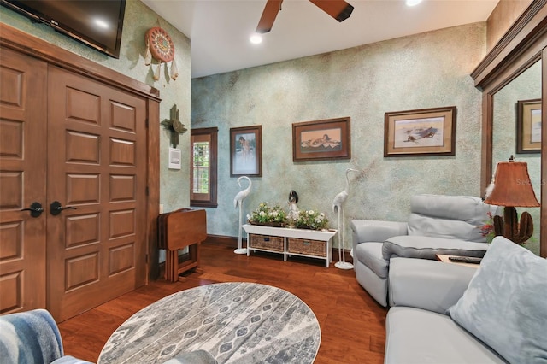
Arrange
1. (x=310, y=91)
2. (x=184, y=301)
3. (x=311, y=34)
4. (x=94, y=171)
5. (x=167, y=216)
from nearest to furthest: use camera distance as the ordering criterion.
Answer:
(x=184, y=301) → (x=94, y=171) → (x=167, y=216) → (x=311, y=34) → (x=310, y=91)

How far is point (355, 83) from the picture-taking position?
10.8 feet

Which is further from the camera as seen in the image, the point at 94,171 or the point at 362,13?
the point at 362,13

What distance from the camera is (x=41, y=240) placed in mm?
1766

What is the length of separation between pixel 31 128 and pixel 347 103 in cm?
332

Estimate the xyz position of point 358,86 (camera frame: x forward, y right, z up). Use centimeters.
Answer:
(329, 118, 132)

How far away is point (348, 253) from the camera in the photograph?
335cm

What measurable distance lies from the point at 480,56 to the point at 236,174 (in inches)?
141

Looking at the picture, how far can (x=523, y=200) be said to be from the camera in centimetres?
144

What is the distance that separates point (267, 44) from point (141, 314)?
3.33 metres

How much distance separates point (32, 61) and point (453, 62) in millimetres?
4137

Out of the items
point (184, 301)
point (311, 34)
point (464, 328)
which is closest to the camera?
point (464, 328)

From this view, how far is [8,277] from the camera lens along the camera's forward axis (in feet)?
5.26

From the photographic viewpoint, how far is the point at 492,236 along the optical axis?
5.95ft

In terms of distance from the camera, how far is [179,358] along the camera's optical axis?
2.21 feet

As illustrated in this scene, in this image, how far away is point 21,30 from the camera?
5.44 ft

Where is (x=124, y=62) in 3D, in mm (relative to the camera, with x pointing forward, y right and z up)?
(2346, -1475, 1179)

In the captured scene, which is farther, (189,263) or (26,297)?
(189,263)

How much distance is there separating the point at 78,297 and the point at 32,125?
1.42 metres

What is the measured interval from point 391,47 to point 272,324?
350 cm

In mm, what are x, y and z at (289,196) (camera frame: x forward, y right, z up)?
(3658, 244, -231)

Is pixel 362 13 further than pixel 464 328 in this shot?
Yes

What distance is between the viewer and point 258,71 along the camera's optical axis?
3.88 metres
